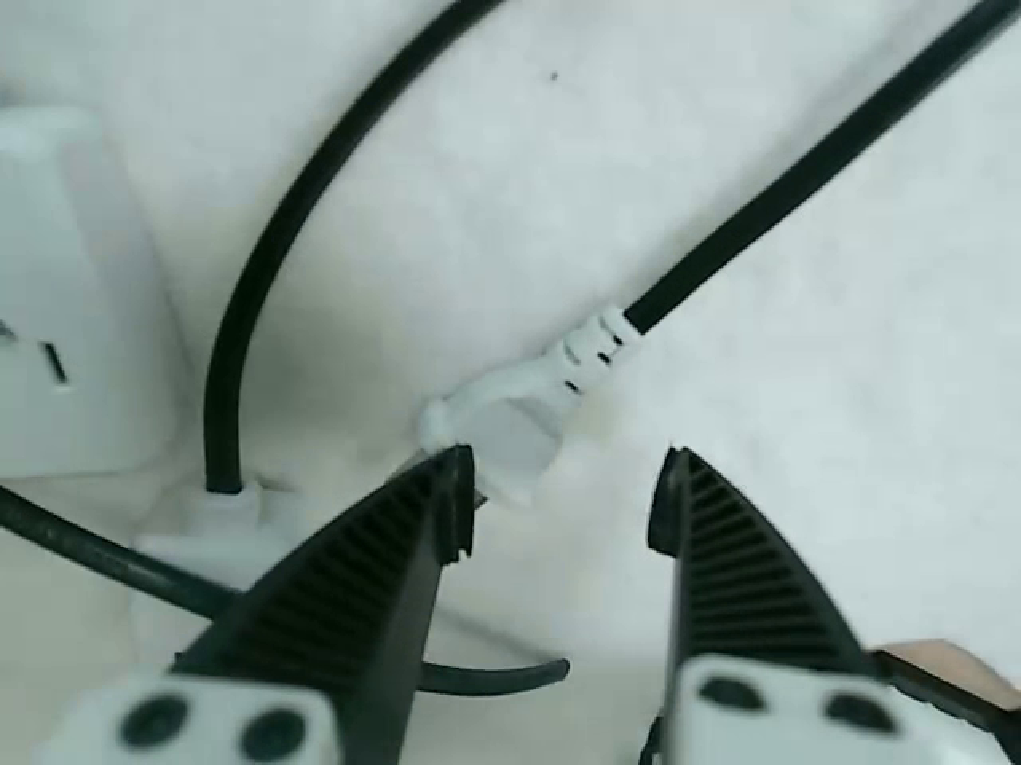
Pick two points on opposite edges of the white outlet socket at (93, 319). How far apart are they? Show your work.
Actual size: about 5.7 cm
Edges: (93, 118), (93, 470)
Size in the image = 470 - 118 = 352 px
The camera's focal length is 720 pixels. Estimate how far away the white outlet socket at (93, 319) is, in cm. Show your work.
Distance from the camera = focal length * actual size / size in the image = 720 * 5.7 / 352 = 11.7 cm
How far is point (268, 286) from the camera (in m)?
0.114
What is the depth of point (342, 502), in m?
0.138
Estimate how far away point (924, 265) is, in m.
0.122
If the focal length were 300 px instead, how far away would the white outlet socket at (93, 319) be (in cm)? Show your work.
Distance from the camera = focal length * actual size / size in the image = 300 * 5.7 / 352 = 4.9 cm
